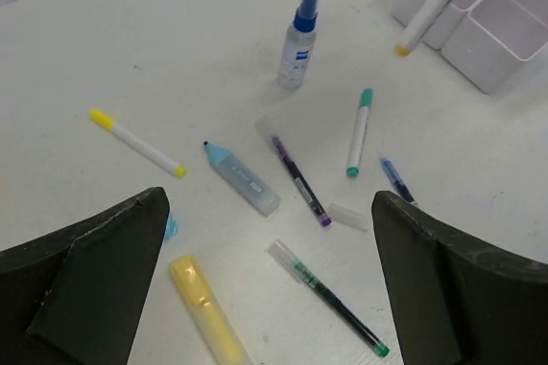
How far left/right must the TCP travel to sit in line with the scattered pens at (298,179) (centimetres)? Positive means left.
-2.2
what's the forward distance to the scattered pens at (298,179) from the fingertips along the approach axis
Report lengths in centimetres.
15.1
